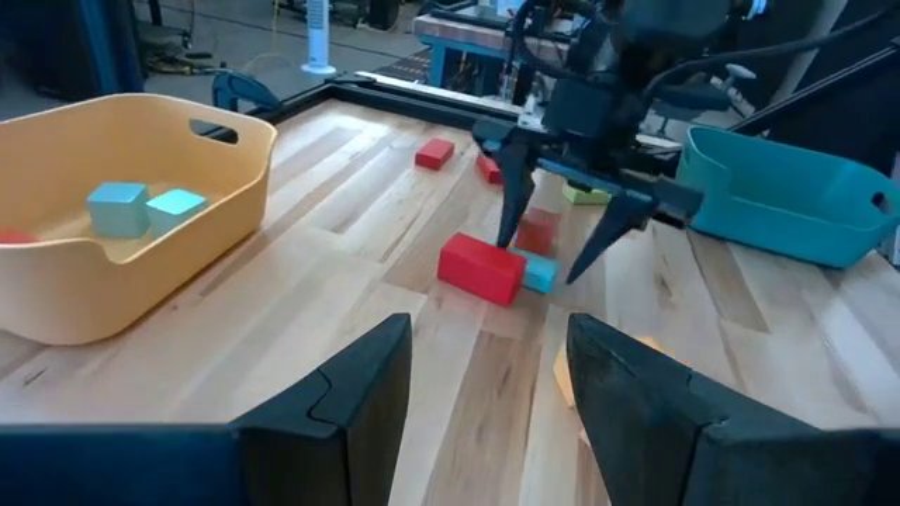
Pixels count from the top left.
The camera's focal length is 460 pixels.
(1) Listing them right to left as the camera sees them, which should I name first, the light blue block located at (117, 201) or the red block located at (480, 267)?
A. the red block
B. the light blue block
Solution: A
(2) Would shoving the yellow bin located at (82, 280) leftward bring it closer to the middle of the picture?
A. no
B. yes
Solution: A
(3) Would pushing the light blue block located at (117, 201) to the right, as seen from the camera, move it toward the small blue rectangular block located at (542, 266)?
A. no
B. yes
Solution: B
